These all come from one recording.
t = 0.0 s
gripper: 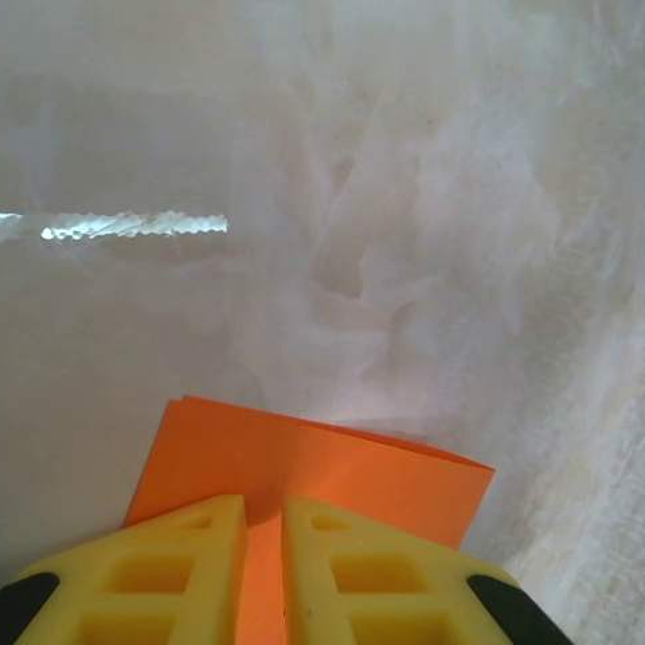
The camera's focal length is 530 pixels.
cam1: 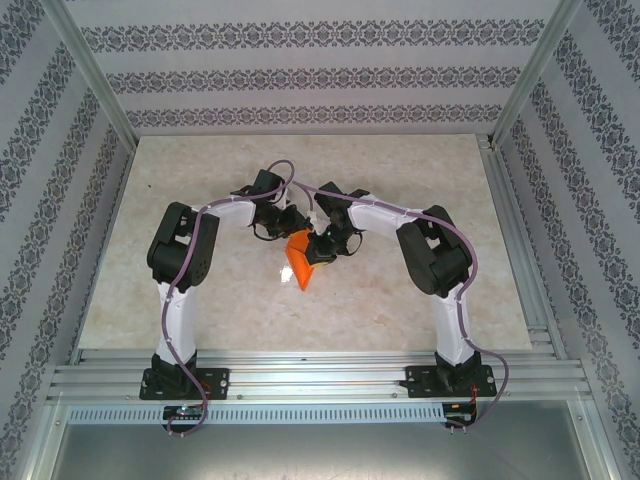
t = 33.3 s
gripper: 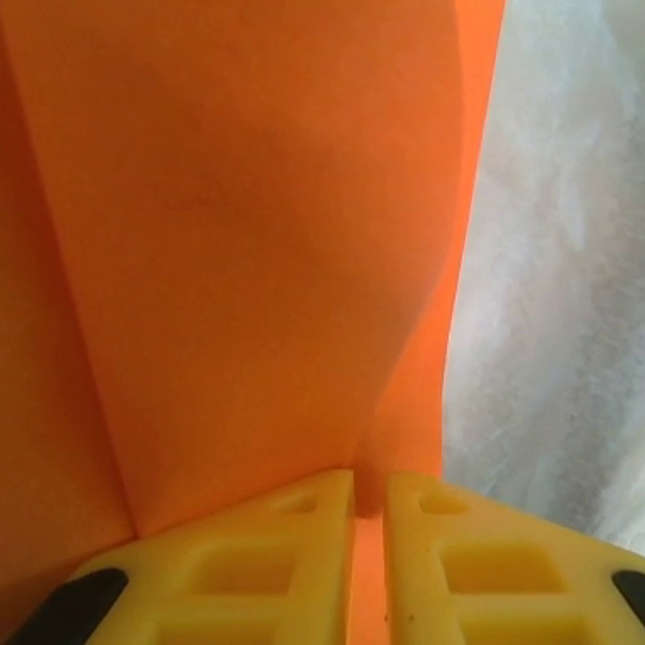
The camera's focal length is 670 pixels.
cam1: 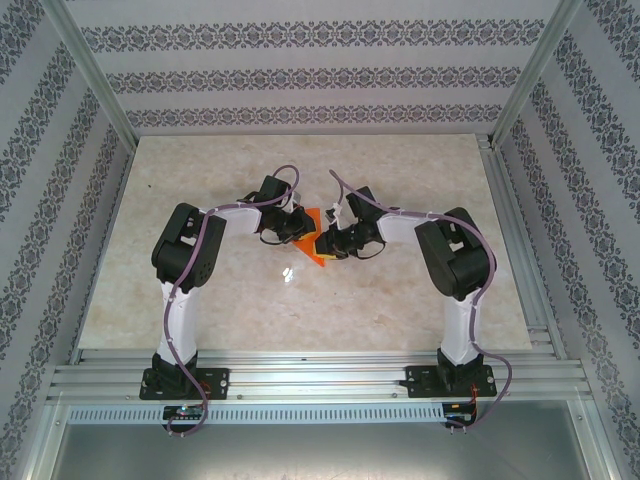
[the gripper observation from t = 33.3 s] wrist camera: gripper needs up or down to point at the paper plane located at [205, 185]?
Up.
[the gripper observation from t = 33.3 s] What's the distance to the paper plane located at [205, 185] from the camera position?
Approximately 6.3 cm.
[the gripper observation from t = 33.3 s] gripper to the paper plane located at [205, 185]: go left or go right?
Left.
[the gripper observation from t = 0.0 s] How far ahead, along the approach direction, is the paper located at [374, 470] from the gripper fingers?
Approximately 2.1 cm.
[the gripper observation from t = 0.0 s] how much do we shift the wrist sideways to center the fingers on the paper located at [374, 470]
2.5 cm right.
